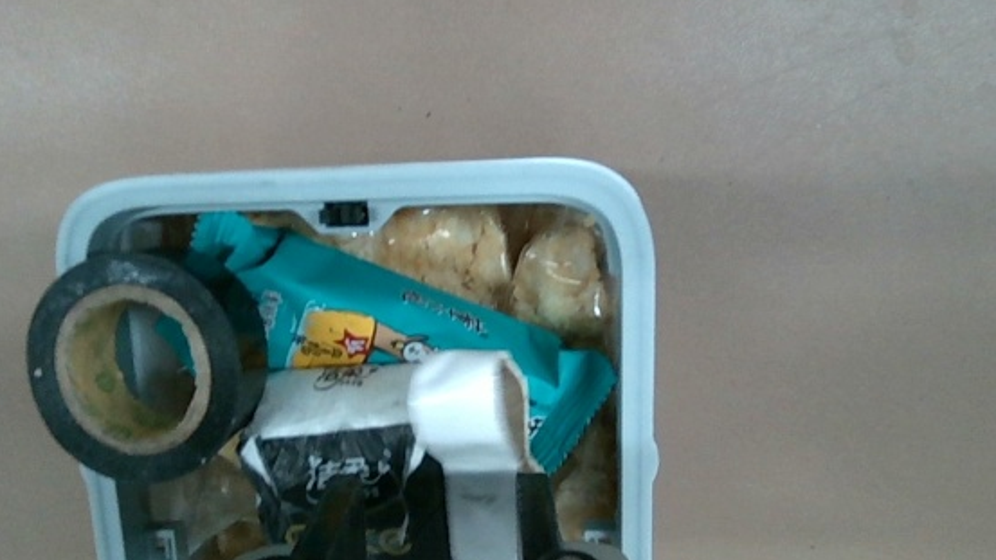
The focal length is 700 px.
### How would you describe where the teal packet at [337, 308] is, relative to the fingers, on all three gripper axes, in cm? A rough figure will do.
left 3 cm, up 4 cm, forward 2 cm

